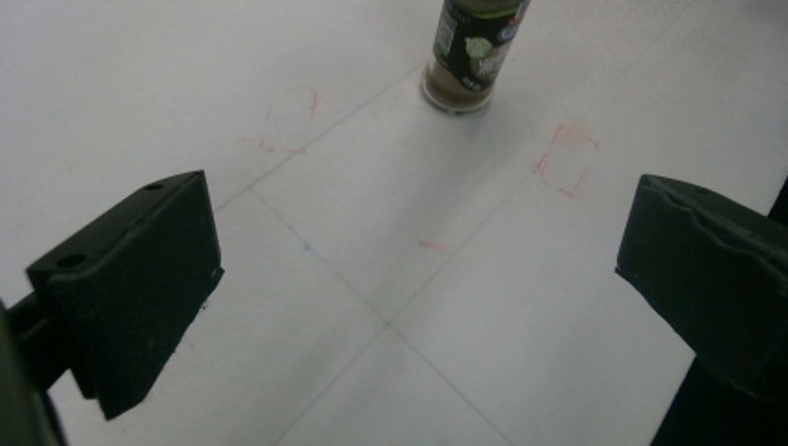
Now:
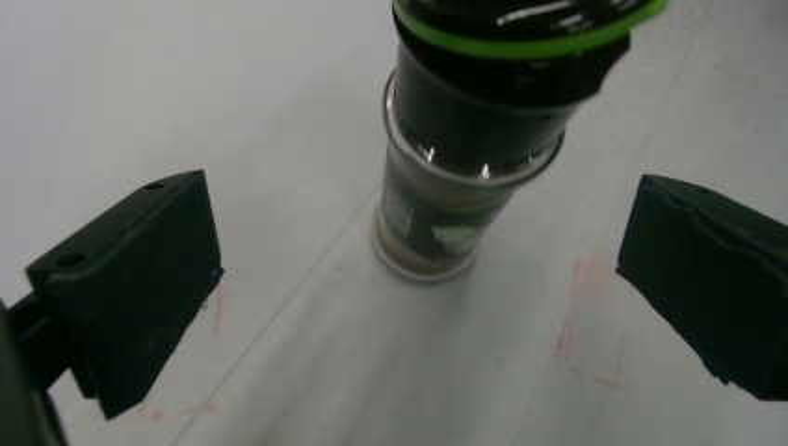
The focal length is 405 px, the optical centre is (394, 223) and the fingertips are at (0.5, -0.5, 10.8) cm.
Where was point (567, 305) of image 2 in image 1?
[548, 147]
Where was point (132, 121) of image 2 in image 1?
out of view
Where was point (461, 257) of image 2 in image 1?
[479, 90]
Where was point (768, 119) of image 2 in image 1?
[726, 69]
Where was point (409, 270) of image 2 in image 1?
[443, 102]
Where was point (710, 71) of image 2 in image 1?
[691, 33]
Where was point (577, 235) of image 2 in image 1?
[563, 110]
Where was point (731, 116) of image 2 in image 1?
[698, 63]
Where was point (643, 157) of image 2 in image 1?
[624, 75]
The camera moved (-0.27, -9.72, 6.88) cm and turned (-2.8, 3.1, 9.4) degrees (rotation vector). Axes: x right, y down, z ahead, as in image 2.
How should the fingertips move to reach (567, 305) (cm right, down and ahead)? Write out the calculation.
Match in image 1: (548, 147)
Lens distortion: small
With the camera's turn undone = (548, 147) rotated by (2.8, -3.1, -9.4) degrees = (509, 106)
Disparity in y = 106 − 305 = -199 px
Pixels from centre = 106 − 223 = -117 px
Depth = (focal length × move down − pixels from centre × move ahead) / disparity = (405 × (-9.72) − (-117) × 6.88) / (-199) = (-3936.6 − (-804.96)) / (-199) = -3131.64 / (-199) = 15.7 cm
Right of the camera = (x − centre x) × depth / focal length = (567 − 394) × 15.7 / 405 = 6.7 cm
Down from the camera = (y − centre y) × depth / focal length = (305 − 223) × 15.7 / 405 = 3.2 cm
Offset = (right, down, depth) − fingertips = (6.7, 3.2, 15.7) − (0.5, -0.5, 10.8) = (6.2, 3.7, 4.9) cm
Between the fingers? no
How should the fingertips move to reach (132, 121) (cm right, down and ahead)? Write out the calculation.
Match in image 1: out of view, so can't triangulate
Depth by eye ≈ 17.4 cm
Right of the camera = (x − centre x) × depth / focal length = (132 − 394) × 17.4 / 405 = -11.3 cm
Down from the camera = (y − centre y) × depth / focal length = (121 − 223) × 17.4 / 405 = -4.4 cm
Offset = (right, down, depth) − fingertips = (-11.3, -4.4, 17.4) − (0.5, -0.5, 10.8) = (-11.8, -3.9, 6.6) cm
Between the fingers? no
